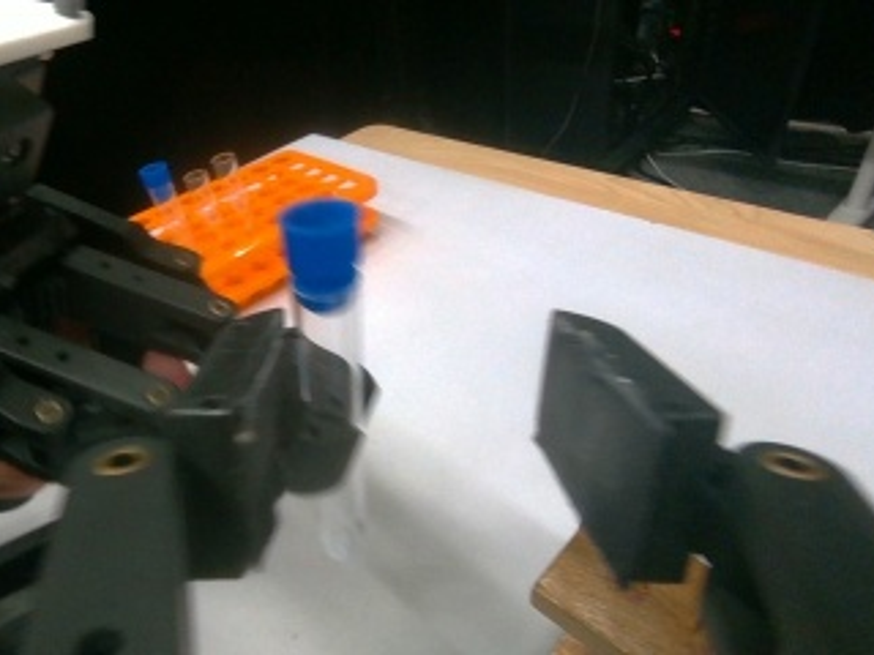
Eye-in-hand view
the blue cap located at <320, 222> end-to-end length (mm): 21
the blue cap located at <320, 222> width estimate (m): 0.013
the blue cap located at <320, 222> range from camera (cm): 11.1
